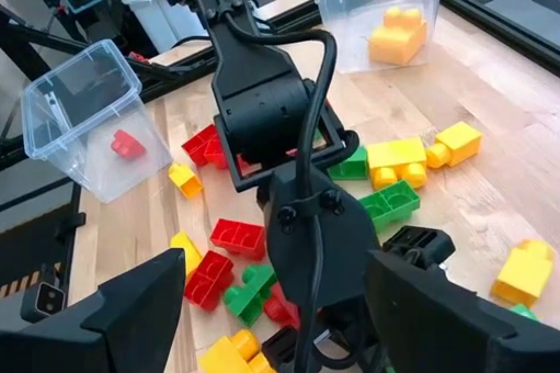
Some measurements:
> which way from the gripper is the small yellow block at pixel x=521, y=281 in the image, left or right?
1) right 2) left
1
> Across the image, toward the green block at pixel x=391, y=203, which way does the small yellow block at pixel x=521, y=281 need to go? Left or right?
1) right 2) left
2
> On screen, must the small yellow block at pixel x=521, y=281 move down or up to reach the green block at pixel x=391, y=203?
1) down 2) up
2
